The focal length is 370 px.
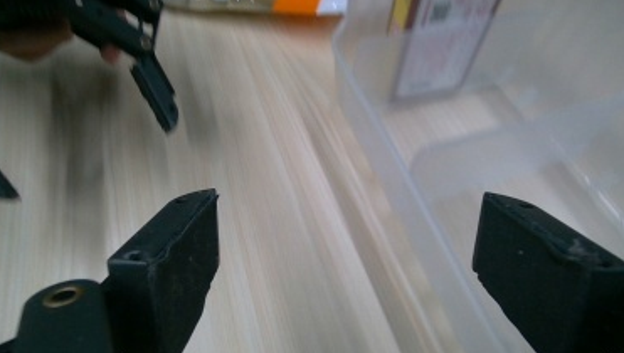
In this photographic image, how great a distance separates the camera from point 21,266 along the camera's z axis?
0.643 feet

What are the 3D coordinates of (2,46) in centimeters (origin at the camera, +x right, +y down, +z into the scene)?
(-15.9, -6.7, 18.7)

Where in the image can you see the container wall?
(392, 192)

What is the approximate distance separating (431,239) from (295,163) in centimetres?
10.3

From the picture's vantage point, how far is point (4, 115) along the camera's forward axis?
25.4cm

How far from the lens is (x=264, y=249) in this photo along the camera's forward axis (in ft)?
0.671

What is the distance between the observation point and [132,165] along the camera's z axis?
0.767 ft

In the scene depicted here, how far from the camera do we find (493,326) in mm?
135

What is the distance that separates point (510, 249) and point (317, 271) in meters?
0.127

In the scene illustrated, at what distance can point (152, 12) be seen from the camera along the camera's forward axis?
0.201 meters

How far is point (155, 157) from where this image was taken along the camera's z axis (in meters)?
0.237

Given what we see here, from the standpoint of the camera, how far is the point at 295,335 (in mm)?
180

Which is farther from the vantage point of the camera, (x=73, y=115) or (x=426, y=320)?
(x=73, y=115)

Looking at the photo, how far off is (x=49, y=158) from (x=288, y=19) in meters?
0.213

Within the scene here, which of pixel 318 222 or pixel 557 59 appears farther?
pixel 557 59

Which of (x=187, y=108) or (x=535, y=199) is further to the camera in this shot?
(x=187, y=108)

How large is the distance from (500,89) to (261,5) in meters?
0.198

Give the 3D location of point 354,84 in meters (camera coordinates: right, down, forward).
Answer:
(0.023, -0.051, 0.205)

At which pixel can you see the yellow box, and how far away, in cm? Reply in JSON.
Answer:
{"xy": [443, 34], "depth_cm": 21.9}
